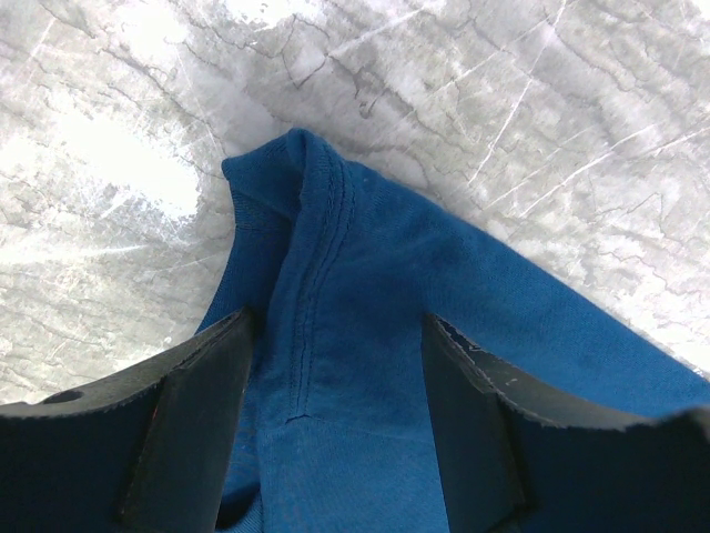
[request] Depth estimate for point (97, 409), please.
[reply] Point (97, 409) sits about 0.065 m away.
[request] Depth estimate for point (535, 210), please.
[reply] Point (535, 210) sits about 0.149 m away.
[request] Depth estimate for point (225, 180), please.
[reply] Point (225, 180) sits about 0.132 m away.
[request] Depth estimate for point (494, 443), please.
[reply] Point (494, 443) sits about 0.074 m away.
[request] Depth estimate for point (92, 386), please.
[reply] Point (92, 386) sits about 0.081 m away.
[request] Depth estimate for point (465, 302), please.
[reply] Point (465, 302) sits about 0.154 m away.
